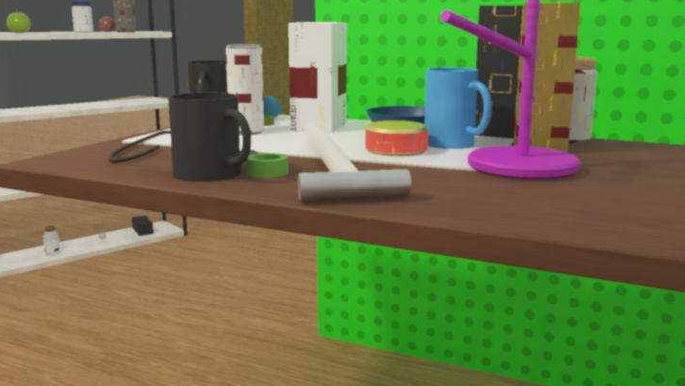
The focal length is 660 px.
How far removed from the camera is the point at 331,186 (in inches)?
25.32

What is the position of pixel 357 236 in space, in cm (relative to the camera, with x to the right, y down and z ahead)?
(1.4, 4.1, 62.0)

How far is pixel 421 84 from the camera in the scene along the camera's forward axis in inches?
57.78

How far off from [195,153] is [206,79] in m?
0.36

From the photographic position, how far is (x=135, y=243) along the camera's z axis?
7.913 ft

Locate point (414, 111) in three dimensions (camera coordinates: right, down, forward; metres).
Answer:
(0.116, -0.132, 1.063)

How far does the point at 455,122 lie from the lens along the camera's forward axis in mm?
898

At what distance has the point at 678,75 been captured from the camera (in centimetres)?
124.7

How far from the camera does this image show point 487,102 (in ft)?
2.85

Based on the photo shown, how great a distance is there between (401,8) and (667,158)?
74.6cm

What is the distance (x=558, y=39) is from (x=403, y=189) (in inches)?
14.02

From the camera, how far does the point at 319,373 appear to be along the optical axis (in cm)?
156.2

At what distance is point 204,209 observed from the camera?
0.69m

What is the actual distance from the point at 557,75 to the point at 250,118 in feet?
1.46

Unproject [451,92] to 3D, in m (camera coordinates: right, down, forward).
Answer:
(0.147, -0.136, 0.888)

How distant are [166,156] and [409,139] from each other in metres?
0.32

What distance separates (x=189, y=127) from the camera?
0.72m
